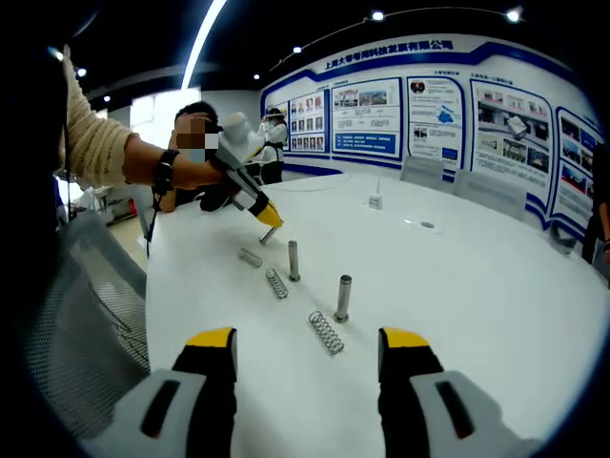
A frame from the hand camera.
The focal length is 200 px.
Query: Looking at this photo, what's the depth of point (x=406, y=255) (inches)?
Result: Point (x=406, y=255) has a depth from the camera of 12.9 inches.
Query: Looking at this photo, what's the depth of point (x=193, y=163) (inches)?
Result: Point (x=193, y=163) has a depth from the camera of 10.4 inches.
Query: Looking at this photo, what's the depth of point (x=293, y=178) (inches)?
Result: Point (x=293, y=178) has a depth from the camera of 155.6 inches.
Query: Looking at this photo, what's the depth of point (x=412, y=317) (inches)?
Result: Point (x=412, y=317) has a depth from the camera of 7.9 inches.
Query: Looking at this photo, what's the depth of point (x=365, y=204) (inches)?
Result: Point (x=365, y=204) has a depth from the camera of 23.3 inches.
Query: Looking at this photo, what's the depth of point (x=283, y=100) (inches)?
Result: Point (x=283, y=100) has a depth from the camera of 133.7 inches.
